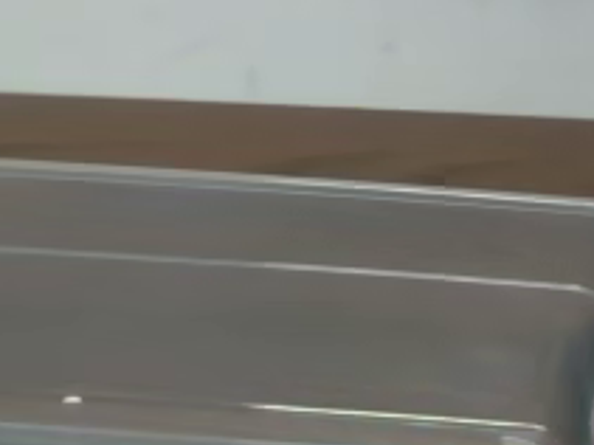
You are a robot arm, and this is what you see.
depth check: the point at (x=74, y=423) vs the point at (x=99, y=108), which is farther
The point at (x=99, y=108)
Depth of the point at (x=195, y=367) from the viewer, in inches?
About 14 inches
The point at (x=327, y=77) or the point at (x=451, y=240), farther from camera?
The point at (x=327, y=77)
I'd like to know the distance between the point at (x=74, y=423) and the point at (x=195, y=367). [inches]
About 2 inches
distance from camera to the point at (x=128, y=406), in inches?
About 14 inches
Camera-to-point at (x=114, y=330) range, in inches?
About 14 inches
